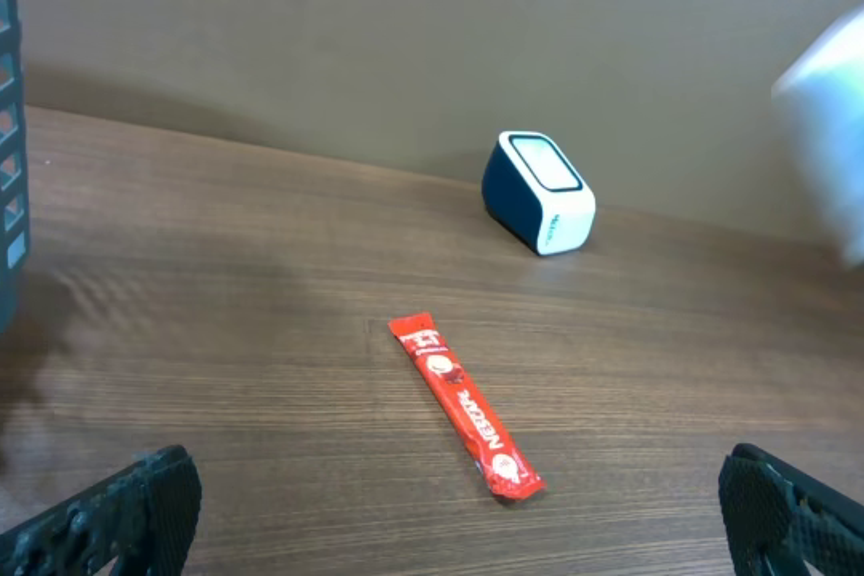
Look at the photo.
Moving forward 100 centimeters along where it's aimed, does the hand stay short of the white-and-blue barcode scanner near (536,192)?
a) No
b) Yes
a)
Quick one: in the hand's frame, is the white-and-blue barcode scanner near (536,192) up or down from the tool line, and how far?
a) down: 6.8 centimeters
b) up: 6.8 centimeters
a)
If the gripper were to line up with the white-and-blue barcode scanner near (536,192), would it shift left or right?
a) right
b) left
a)
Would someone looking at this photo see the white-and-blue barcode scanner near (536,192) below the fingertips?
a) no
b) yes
a)
